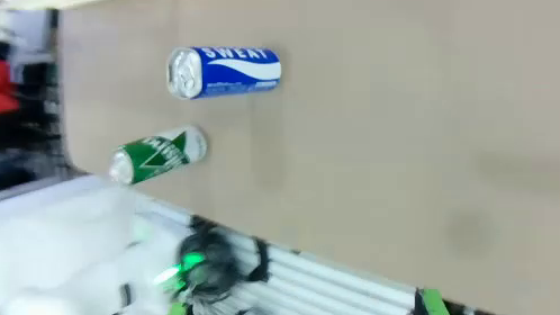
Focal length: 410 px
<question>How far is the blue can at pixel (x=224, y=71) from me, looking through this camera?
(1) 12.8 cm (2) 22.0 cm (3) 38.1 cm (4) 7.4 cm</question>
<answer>3</answer>
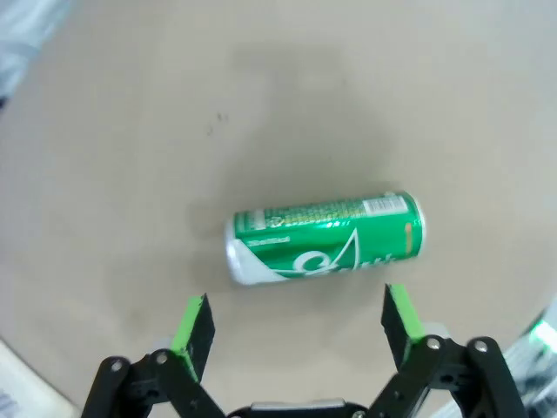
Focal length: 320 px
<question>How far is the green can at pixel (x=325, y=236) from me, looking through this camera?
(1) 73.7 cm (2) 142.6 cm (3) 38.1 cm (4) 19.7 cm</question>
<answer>4</answer>
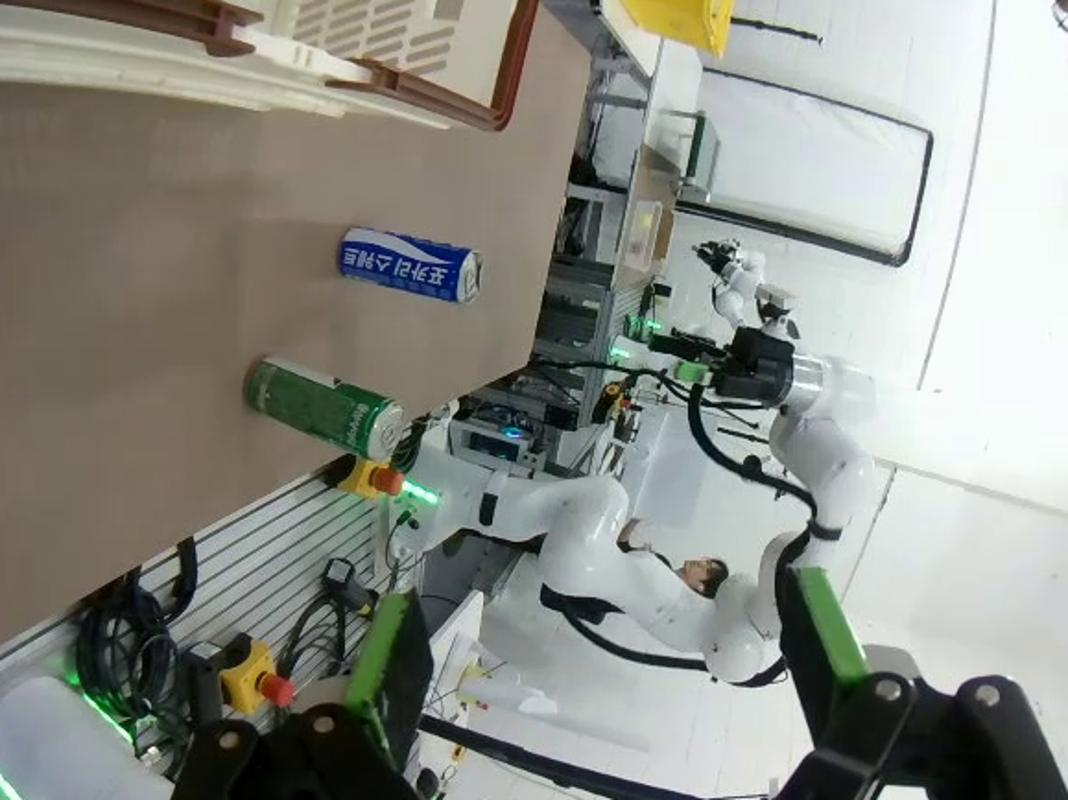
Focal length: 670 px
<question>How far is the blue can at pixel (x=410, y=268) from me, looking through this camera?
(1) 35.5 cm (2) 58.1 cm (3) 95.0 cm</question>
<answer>2</answer>
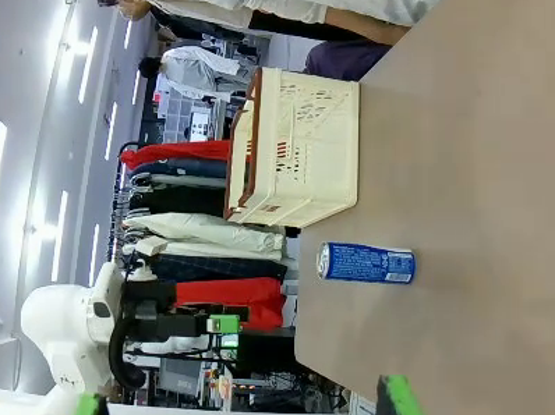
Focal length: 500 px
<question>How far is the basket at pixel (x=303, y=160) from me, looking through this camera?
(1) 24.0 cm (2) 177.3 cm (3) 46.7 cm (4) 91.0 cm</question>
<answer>4</answer>
